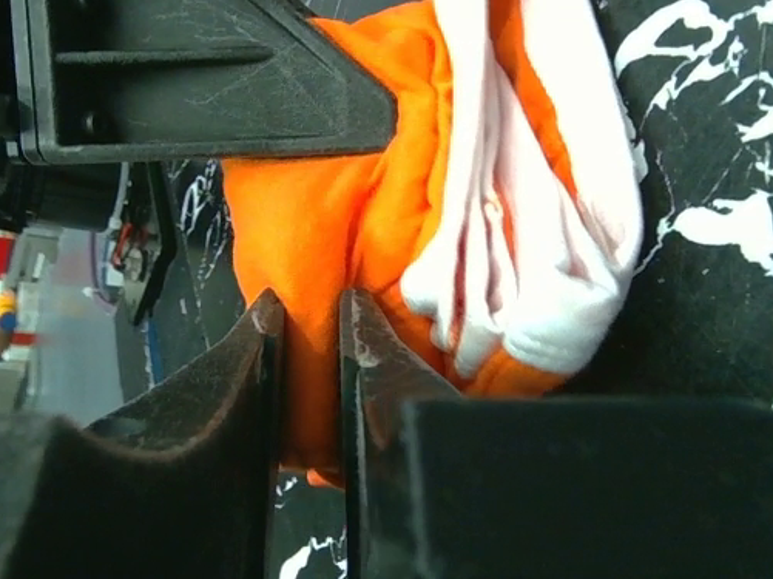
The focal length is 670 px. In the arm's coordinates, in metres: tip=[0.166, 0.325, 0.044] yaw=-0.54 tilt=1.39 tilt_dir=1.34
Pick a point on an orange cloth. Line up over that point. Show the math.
Orange cloth: pixel (337, 216)
Where the gripper would land: (439, 318)
Offset right in the picture ≈ 0.011 m (measured parallel to the ground, though from here the point appears left of the landing spot)
Offset up in the picture ≈ 0.017 m
Picture right, in the arm's axes = (cos(yaw), sin(yaw)) = (cos(-0.54), sin(-0.54)) = (0.858, -0.514)
Picture up, in the arm's axes = (-sin(yaw), cos(yaw)) = (0.514, 0.858)
Move = offset right × picture right + offset up × picture up = 0.011 × (0.858, -0.514) + 0.017 × (0.514, 0.858) = (0.018, 0.009) m
Goal = tip + move = (0.166, 0.325) + (0.018, 0.009) = (0.184, 0.334) m
Distance to move = √(0.018² + 0.009²) = 0.02012 m
Lined up before moving (within 0.02 m)? 0.02012 ≥ 0.02, so no
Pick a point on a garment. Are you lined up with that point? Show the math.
Garment: pixel (477, 223)
Where the gripper would land: (439, 318)
Offset right in the picture ≈ 0.037 m
Offset up in the picture ≈ 0.010 m
Picture right, in the arm's axes = (cos(yaw), sin(yaw)) = (cos(-0.54), sin(-0.54)) = (0.858, -0.514)
Picture up, in the arm's axes = (-sin(yaw), cos(yaw)) = (0.514, 0.858)
Move = offset right × picture right + offset up × picture up = 0.037 × (0.858, -0.514) + 0.010 × (0.514, 0.858) = (0.037, -0.010) m
Goal = tip + move = (0.166, 0.325) + (0.037, -0.010) = (0.203, 0.315) m
Distance to move = √(0.037² + (-0.010)²) = 0.038 m
Lined up (within 0.02 m)? 0.038 ≥ 0.02, so no
